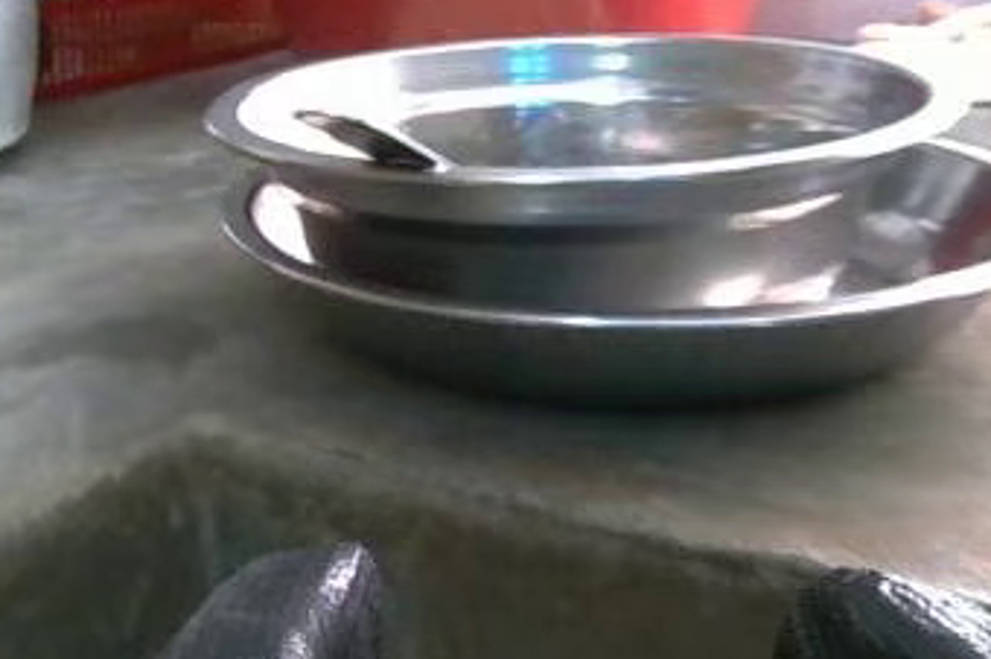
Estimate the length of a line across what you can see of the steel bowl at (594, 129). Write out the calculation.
Actual size ≈ 14.1 cm
Edge pixels: (211, 129), (942, 129)
Size in pixels = 942 - 211 = 731 px
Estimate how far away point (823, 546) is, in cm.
18.3
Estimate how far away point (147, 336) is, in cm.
27.6
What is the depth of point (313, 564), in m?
0.09
